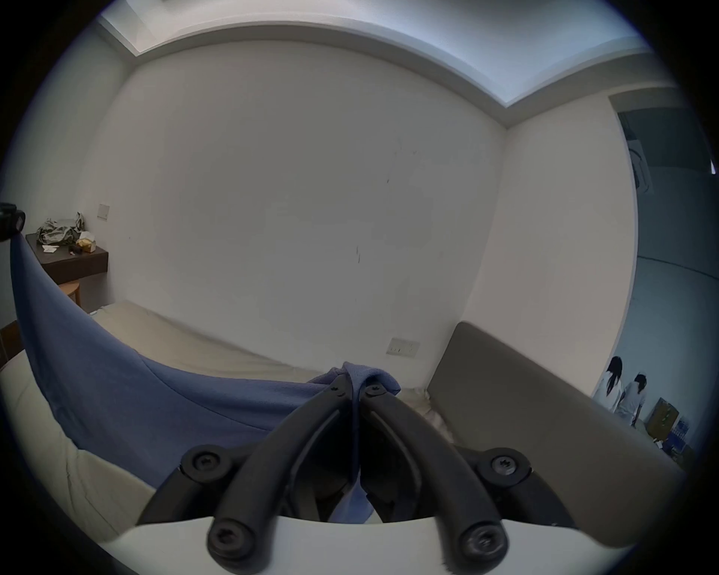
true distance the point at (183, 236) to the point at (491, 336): 1.590 m
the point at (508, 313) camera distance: 0.824 m
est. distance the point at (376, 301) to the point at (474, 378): 0.602 m
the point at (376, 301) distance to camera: 1.036 m
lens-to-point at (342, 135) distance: 0.852 m
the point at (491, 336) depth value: 0.851 m
